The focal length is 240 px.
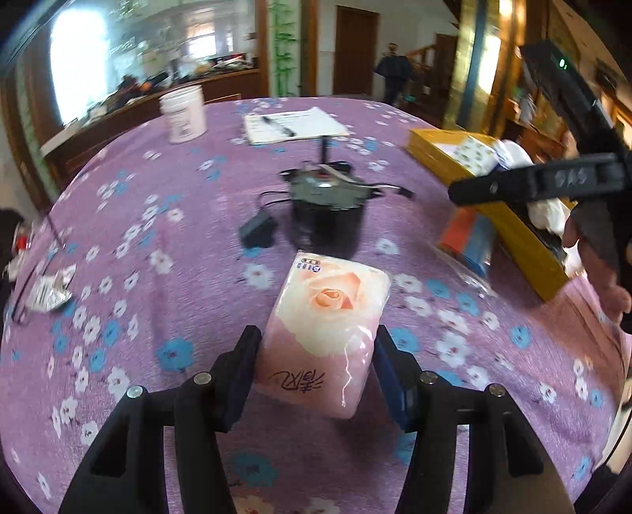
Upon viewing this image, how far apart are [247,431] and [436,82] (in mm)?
3927

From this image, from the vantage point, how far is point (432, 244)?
20.7cm

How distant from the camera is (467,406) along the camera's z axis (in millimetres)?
61

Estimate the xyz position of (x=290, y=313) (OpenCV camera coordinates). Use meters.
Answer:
(-0.012, 0.022, 0.111)

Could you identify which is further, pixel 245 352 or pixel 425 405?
pixel 245 352

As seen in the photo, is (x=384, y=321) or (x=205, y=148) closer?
(x=384, y=321)

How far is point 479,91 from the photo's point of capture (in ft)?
4.115

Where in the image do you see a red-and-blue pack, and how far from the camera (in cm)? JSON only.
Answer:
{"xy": [467, 238], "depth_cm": 18.9}

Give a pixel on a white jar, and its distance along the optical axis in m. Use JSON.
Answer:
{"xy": [183, 114], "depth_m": 0.340}

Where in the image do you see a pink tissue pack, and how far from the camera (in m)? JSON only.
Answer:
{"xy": [328, 328], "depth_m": 0.106}

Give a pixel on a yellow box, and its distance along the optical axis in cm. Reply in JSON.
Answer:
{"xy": [520, 245], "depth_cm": 18.1}

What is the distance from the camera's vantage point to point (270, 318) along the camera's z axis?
0.371ft

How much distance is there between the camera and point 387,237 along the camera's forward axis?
211mm

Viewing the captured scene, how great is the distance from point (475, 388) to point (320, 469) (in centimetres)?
11.0

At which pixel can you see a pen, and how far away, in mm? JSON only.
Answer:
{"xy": [282, 127], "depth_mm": 398}

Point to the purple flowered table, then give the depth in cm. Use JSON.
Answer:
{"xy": [166, 198], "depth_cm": 25.1}

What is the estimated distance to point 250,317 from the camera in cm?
15.7

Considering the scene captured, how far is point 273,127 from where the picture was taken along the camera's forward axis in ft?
1.299

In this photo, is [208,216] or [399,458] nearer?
[399,458]

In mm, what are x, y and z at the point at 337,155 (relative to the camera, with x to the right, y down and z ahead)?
(32, -157, 319)

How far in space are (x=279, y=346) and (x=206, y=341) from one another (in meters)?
0.070

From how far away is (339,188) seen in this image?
0.165 m

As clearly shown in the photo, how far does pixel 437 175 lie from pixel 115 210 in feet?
1.483
